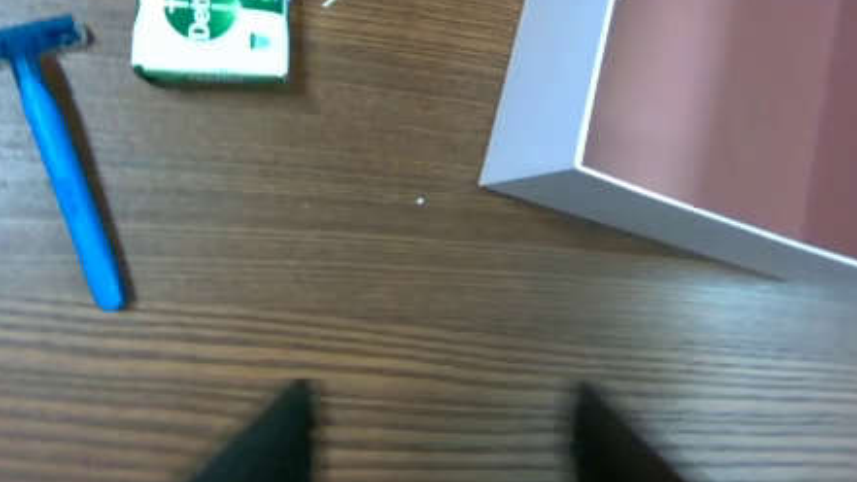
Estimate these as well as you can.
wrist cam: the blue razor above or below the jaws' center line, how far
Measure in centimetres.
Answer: Go 1.7 cm up.
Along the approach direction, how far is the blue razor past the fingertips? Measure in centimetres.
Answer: 16.1 cm from the fingertips.
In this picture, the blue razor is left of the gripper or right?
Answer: Left, I think.
